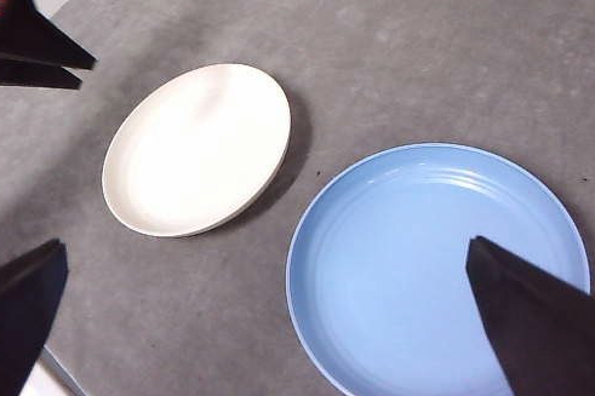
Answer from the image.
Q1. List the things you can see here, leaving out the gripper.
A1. White plate, blue plate, grey surface

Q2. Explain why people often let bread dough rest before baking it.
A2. Resting gives the yeast time to make gas, so the bread turns out lighter and softer.

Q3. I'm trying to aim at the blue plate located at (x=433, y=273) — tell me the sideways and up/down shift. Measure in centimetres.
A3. 11.7 centimetres to the right; 16.6 centimetres down

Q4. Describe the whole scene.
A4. A white plate and a blue plate sit apart on a mottled grey surface, and both look empty. The dark fingers of a gripper reach in from the edges of the view, and one of them overlaps the blue plate.

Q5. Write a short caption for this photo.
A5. Two empty plates on a grey surface

